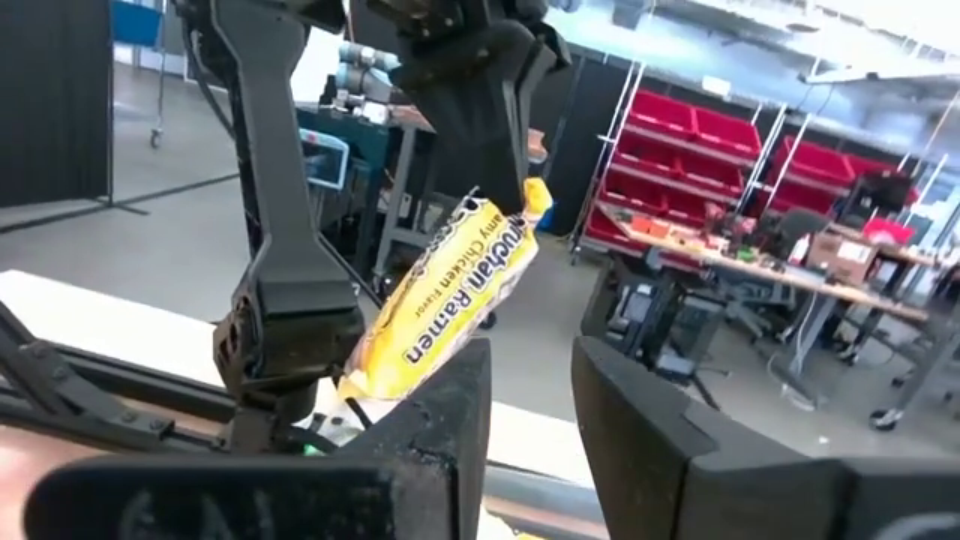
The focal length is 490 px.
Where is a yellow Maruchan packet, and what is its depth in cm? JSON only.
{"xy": [461, 278], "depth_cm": 20.5}
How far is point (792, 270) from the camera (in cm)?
277.3
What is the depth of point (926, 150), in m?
4.19
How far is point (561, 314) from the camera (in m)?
3.12
